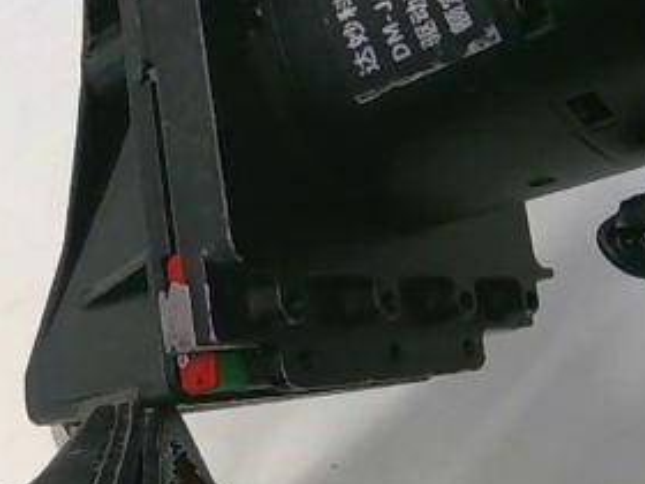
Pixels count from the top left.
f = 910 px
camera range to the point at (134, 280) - 16.5 cm
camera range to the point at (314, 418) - 29.2 cm
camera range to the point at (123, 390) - 16.4 cm
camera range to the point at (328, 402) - 29.5 cm
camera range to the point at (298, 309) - 12.1 cm
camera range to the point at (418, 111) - 11.7 cm
